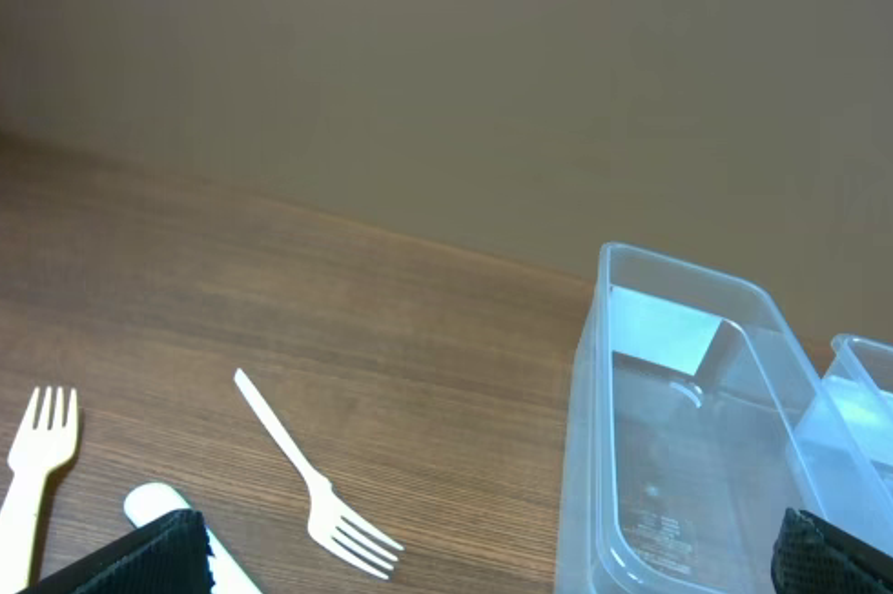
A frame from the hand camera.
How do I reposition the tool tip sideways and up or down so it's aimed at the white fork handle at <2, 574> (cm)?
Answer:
Along its own axes, the gripper should go toward the white fork handle at <2, 574> by 19.3 centimeters to the left and 11.5 centimeters down.
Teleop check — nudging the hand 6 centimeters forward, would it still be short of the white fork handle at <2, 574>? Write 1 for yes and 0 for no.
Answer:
1
